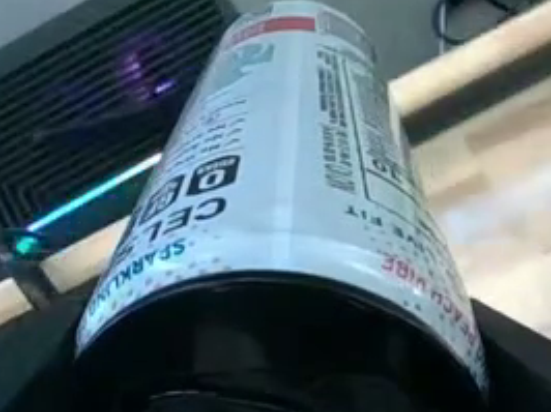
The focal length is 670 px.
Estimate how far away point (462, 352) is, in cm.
8.0
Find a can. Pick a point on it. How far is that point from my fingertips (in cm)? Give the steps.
Where the fingertips would meet: pixel (266, 327), depth ~ 11.0 cm
Can: pixel (284, 381), depth ~ 8.1 cm
Ahead = object depth - fingertip depth = 8.1 - 11.0 = -2.9 cm
Right of the fingertips ~ 0.0 cm
Down from the fingertips ~ 0.2 cm
Total distance = sqrt(ahead**2 + right**2 + down**2) = sqrt((-2.9)**2 + 0.0**2 + 0.2**2) = 2.9 cm
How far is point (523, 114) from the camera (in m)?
0.423
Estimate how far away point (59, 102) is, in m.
0.760
